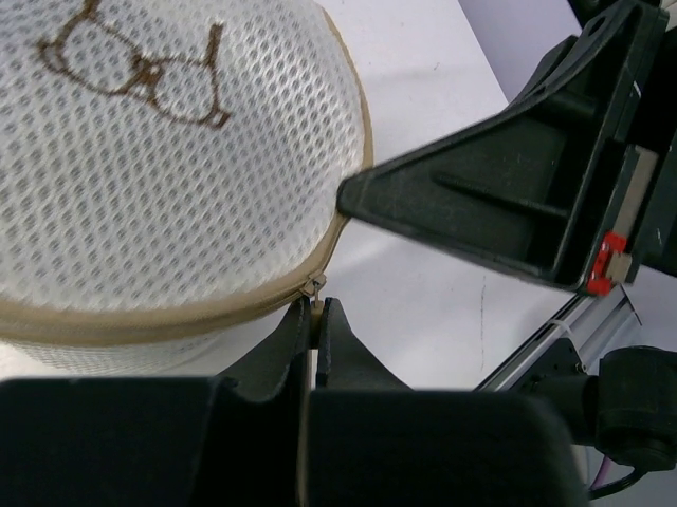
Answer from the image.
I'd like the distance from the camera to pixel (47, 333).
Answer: It's roughly 11.1 centimeters from the lens.
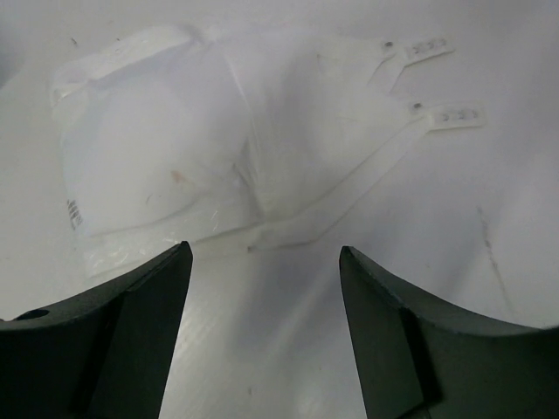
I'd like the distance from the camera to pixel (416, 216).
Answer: It's roughly 23.5 centimeters from the lens.
